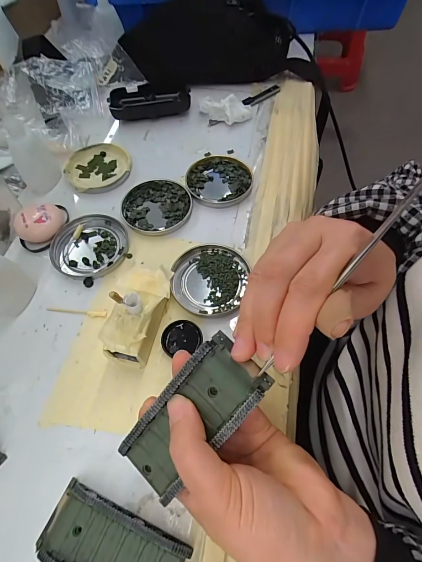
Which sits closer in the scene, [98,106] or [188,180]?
[188,180]

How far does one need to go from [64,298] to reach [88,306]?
0.089 feet

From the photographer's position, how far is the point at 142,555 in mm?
204

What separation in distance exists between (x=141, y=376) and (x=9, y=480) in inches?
4.70

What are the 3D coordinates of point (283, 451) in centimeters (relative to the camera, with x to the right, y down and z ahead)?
(4.3, 10.1, 18.6)

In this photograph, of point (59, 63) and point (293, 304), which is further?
point (59, 63)

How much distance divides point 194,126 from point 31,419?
1.301 ft

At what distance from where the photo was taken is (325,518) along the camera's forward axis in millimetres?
159

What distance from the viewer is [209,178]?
389mm

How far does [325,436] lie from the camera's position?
32.0 cm

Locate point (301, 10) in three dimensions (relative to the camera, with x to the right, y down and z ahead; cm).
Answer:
(15.1, -45.3, 52.8)

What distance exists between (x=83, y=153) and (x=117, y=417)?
0.326 m

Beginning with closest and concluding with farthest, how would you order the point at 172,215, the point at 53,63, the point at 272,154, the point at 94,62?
the point at 172,215, the point at 272,154, the point at 53,63, the point at 94,62

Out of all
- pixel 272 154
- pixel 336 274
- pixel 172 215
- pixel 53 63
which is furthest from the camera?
pixel 53 63

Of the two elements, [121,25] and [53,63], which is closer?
[53,63]

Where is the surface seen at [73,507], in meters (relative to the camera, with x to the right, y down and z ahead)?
(-0.095, 0.157, 0.218)

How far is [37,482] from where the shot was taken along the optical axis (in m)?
0.237

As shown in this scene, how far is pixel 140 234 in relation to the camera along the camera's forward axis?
13.60 inches

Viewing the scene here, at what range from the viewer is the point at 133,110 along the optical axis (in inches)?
17.25

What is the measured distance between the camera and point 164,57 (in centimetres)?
49.4

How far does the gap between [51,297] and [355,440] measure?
323 mm

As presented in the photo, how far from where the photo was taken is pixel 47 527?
0.716 feet

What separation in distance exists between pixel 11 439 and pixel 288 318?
0.791 feet
